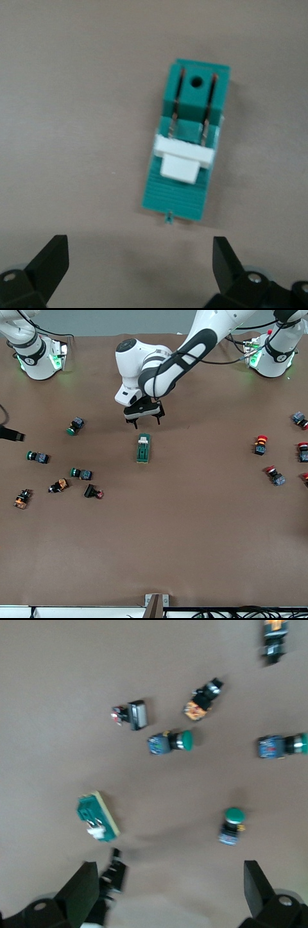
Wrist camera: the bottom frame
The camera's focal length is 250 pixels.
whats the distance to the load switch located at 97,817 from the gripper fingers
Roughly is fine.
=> 430 millimeters.
